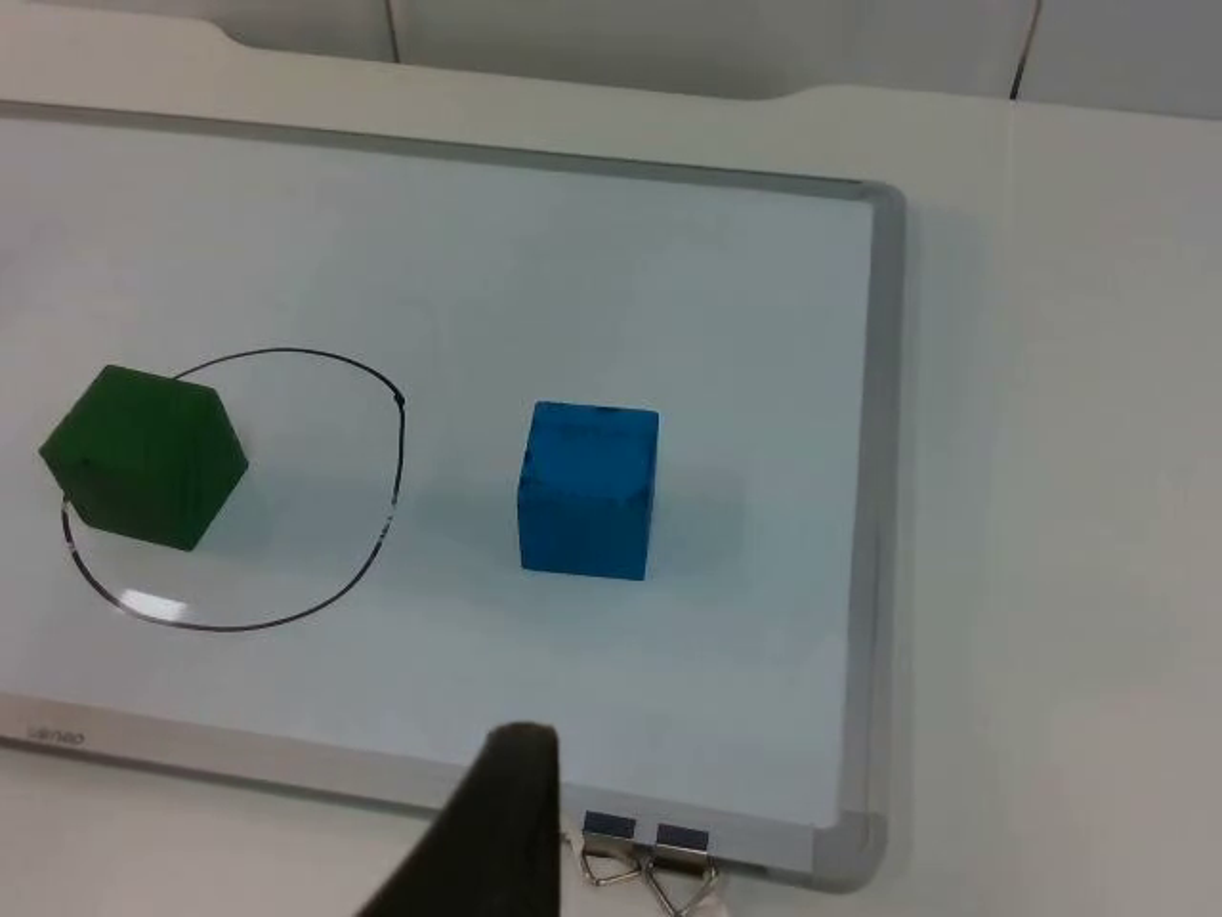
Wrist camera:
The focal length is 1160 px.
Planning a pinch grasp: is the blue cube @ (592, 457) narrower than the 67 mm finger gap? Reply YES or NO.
YES.
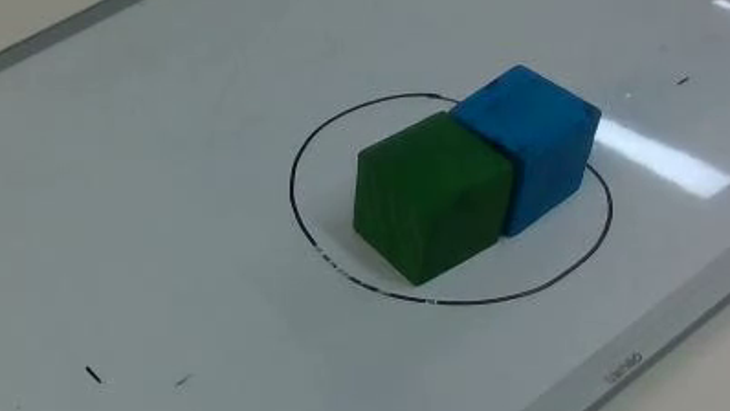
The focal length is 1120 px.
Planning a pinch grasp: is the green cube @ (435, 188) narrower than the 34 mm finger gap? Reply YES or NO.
NO.
